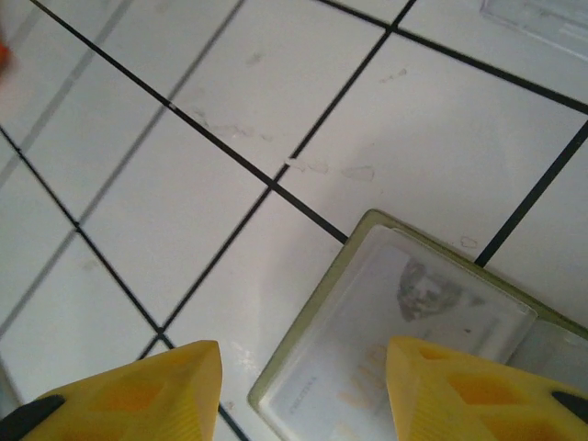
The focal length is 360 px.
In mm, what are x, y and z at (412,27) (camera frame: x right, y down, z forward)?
(59, -98, 179)

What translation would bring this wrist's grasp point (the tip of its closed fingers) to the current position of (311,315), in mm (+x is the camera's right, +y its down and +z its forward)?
(6, 7, 70)

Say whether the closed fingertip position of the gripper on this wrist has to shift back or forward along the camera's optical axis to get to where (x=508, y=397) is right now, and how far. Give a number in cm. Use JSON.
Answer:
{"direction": "back", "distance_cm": 2.8}

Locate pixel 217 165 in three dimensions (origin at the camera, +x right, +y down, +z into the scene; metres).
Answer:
(-0.043, -0.033, 0.205)

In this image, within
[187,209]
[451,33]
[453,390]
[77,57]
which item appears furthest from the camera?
[77,57]

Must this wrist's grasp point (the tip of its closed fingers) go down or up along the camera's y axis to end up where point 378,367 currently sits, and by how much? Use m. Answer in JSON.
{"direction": "down", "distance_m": 0.021}

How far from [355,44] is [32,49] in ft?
0.929

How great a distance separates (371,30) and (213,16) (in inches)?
4.27

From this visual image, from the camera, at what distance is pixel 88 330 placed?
212mm

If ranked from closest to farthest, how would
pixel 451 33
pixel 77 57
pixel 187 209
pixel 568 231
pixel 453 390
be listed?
pixel 453 390 → pixel 568 231 → pixel 451 33 → pixel 187 209 → pixel 77 57

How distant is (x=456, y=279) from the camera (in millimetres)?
138

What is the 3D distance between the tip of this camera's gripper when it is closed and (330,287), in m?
0.073

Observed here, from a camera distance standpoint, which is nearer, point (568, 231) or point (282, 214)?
point (568, 231)

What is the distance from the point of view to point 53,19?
30.3 centimetres

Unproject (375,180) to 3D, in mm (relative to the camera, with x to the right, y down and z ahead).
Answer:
(38, -20, 169)

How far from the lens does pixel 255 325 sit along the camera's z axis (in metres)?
0.174

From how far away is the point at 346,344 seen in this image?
0.151 meters

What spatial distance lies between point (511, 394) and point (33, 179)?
1.019ft

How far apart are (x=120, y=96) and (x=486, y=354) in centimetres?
26.1

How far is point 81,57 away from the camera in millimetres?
276

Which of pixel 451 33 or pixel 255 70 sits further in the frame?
pixel 255 70

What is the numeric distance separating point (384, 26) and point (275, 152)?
0.086 meters

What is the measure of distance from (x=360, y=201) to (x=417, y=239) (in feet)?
0.105

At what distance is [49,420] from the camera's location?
5.8 cm

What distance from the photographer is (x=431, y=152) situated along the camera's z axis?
162mm

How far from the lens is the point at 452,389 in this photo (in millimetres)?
65

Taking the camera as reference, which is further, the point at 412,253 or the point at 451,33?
the point at 451,33
